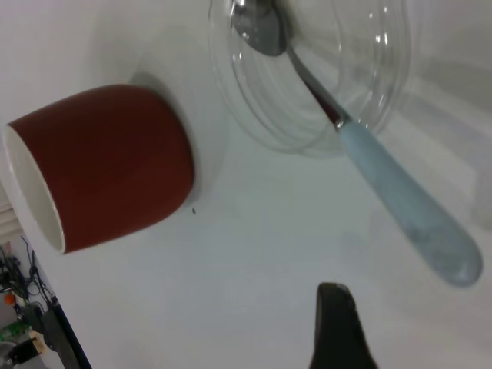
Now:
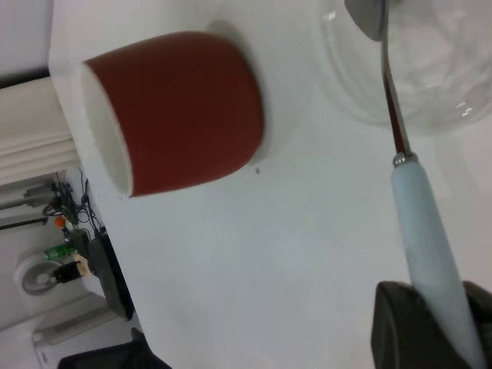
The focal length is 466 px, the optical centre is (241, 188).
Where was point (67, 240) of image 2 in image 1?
[19, 317]
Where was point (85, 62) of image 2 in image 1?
[9, 125]
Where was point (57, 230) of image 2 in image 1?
[8, 308]
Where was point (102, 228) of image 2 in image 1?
[54, 298]
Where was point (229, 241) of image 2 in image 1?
[179, 288]
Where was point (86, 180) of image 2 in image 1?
[32, 250]
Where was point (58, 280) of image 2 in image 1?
[14, 362]
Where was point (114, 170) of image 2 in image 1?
[48, 228]
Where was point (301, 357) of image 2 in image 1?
out of view
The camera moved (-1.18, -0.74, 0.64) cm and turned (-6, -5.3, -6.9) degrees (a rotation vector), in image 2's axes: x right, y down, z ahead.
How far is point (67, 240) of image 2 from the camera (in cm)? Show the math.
In image 1: (19, 317)
Lens distortion: small
With the camera's turn undone = (19, 317) rotated by (6, 5.3, 6.9) degrees = (63, 239)
Disparity in x = 63 - 67 = -4 px, too small to triangulate
Depth by eye ~ 229.5 cm
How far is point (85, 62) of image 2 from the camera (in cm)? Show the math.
In image 1: (9, 125)
Lens distortion: small
With the camera's turn undone = (9, 125) rotated by (6, 5.3, 6.9) degrees = (68, 53)
Disparity in x = 68 - 85 = -17 px
Pixels from centre = 68 - 241 = -173 px
Depth = (focal length * move right - pixels from centre * move ahead) / disparity = (466 * (-1.18) - (-173) * 0.64) / (-17) = (-549.88 - (-110.72)) / (-17) = -439.16 / (-17) = 25.8 cm
